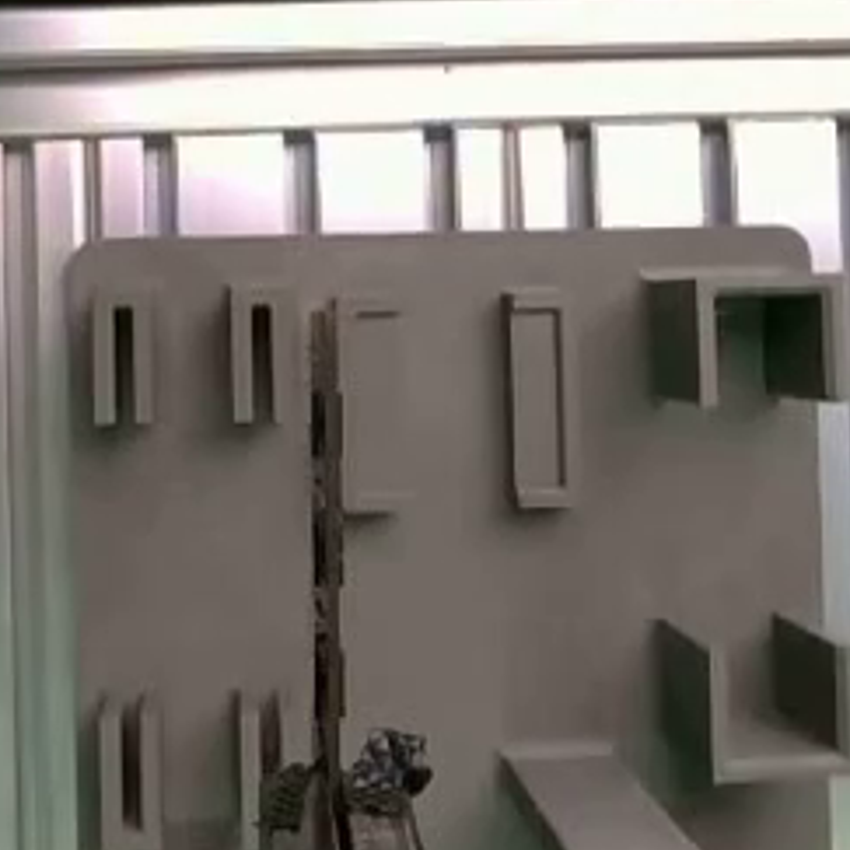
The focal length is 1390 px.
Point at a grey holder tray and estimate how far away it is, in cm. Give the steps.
Pixel: (578, 456)
Endpoints: (77, 600), (818, 586)
Span in pixels = sqrt((818 - 77)**2 + (600 - 586)**2) = 741 px
Physical span ~ 20.5 cm
Depth = focal length * physical span / span in pixels = 1390 * 20.5 / 741 = 38.5 cm
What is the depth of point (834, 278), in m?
0.349
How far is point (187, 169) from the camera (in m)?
0.390
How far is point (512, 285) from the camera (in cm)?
38.4
